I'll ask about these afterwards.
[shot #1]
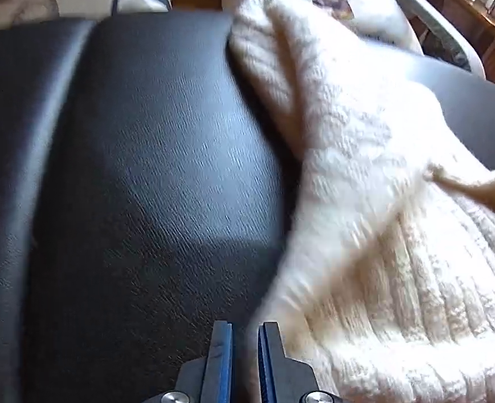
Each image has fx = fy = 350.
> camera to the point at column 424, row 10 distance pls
~0.696 m
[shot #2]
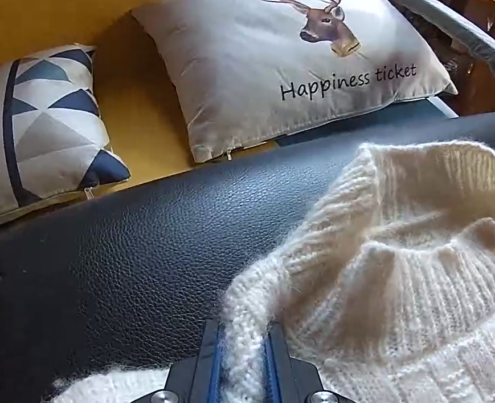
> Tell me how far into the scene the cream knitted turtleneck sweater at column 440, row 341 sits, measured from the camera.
~0.121 m
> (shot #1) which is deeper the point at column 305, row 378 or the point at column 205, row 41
The point at column 205, row 41
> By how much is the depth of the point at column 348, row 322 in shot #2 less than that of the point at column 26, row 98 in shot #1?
0.135 m
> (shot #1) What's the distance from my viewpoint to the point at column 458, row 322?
~0.152 m
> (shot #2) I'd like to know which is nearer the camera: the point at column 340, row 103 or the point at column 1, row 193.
The point at column 1, row 193
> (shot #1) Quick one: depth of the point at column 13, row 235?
~0.184 m
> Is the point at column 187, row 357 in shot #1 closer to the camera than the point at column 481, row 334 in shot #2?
No
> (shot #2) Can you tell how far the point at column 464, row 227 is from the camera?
~0.158 m
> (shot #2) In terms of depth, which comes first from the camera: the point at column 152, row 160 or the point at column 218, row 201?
The point at column 218, row 201
